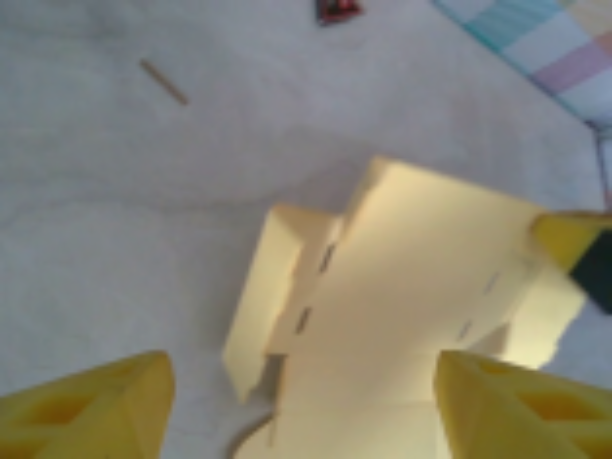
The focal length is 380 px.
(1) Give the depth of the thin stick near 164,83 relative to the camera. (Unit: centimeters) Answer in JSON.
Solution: {"result_cm": 26}
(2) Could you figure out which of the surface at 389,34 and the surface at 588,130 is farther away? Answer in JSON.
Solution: {"result": "surface at 588,130"}
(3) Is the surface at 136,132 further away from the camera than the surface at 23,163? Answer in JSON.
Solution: {"result": true}
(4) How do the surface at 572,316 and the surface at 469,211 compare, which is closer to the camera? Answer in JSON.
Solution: {"result": "surface at 469,211"}
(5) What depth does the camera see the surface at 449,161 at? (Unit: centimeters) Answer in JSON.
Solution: {"result_cm": 42}
